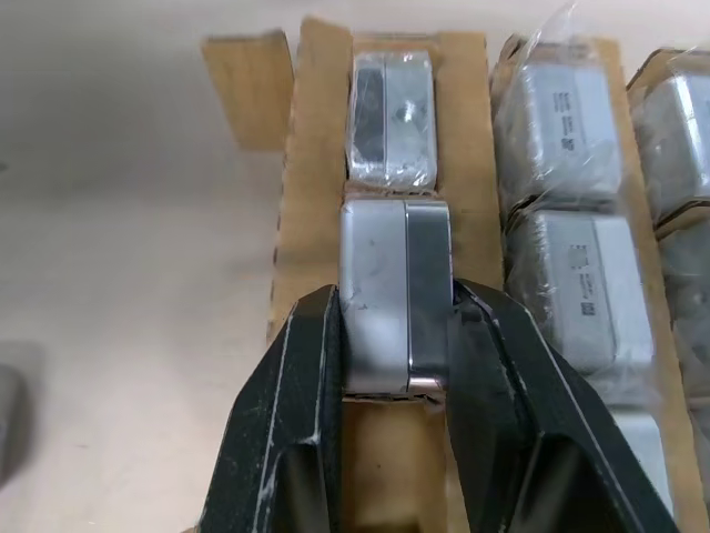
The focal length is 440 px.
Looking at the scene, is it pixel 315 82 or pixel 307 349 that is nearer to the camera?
pixel 307 349

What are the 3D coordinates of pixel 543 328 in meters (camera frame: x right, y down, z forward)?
(0.044, 0.015, 0.100)

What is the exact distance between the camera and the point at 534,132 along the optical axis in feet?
0.38

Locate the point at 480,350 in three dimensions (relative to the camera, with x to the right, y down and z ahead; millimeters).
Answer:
(21, 14, 70)

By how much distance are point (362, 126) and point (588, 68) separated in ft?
0.21

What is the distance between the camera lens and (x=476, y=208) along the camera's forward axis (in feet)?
0.38

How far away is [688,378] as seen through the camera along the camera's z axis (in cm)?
10.8

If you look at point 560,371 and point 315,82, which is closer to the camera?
point 560,371

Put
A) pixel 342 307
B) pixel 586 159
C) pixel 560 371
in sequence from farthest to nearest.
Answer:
1. pixel 586 159
2. pixel 342 307
3. pixel 560 371

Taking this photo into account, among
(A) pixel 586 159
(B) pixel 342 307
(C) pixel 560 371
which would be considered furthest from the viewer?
(A) pixel 586 159

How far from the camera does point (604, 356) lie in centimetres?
9.7

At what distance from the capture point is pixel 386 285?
8.9cm

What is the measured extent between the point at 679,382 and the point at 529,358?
6.5 cm

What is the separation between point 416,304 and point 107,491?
10.6cm

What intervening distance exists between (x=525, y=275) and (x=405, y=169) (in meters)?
0.04

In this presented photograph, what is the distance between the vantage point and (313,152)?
4.81 inches

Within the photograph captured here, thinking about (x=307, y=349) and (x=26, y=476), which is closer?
(x=307, y=349)

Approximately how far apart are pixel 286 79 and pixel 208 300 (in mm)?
74

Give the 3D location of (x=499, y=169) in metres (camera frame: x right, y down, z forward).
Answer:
(0.042, -0.026, 0.123)

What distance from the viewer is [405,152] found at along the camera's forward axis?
0.11 m

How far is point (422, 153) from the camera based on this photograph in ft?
0.38

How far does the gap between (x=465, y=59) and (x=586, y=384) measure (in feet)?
0.34

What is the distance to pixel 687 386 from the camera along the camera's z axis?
0.351 ft
